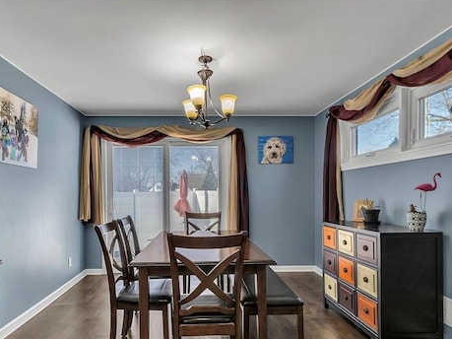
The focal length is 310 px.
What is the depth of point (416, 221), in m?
2.37
